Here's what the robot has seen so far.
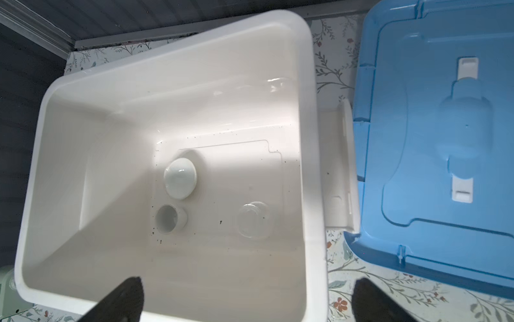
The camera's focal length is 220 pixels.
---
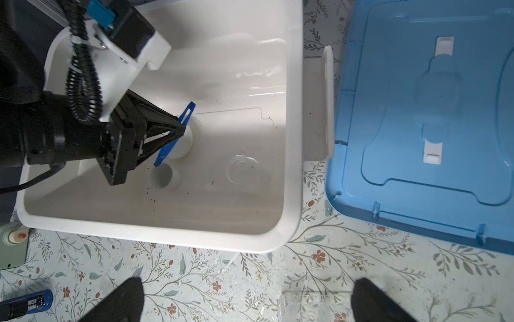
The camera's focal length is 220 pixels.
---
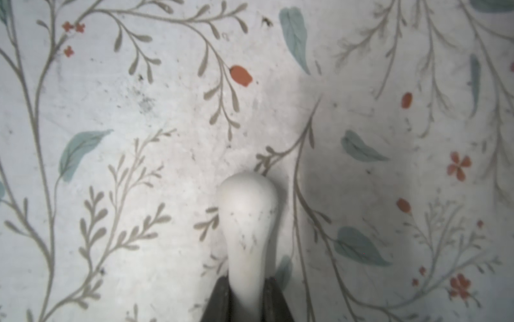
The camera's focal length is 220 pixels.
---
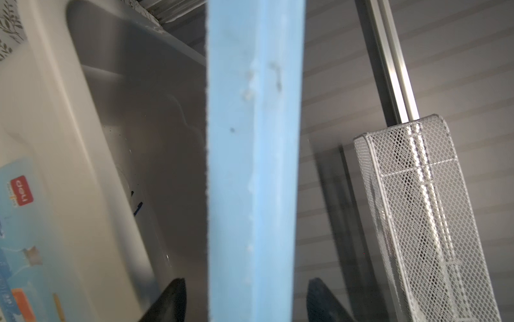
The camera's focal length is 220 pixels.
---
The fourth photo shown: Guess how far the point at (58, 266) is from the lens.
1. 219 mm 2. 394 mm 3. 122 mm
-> 3
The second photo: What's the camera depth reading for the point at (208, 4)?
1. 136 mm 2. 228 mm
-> 2
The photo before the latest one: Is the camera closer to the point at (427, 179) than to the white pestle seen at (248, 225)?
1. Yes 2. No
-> 2
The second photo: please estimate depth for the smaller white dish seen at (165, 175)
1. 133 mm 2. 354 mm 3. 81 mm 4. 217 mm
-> 2
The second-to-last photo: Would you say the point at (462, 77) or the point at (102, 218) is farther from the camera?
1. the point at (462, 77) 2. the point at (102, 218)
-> 1
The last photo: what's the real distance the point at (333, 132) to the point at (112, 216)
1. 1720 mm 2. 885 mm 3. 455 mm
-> 3
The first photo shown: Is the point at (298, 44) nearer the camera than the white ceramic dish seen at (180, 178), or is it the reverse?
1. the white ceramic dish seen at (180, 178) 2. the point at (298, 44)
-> 2
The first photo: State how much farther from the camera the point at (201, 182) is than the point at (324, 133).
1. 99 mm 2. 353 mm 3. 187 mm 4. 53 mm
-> 3
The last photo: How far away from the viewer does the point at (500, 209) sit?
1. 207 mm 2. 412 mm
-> 2
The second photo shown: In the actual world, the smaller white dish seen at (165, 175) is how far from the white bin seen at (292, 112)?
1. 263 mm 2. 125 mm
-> 1
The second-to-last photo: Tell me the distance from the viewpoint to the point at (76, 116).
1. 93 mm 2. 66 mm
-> 1
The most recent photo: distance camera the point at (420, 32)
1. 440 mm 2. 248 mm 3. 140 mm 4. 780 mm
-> 1
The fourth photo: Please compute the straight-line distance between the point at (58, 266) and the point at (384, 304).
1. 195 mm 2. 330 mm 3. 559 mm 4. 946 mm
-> 3
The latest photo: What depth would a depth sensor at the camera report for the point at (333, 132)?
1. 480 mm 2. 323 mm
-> 1
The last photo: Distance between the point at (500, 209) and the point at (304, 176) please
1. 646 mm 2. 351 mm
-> 2
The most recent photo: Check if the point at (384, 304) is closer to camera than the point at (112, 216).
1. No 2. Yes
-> 1
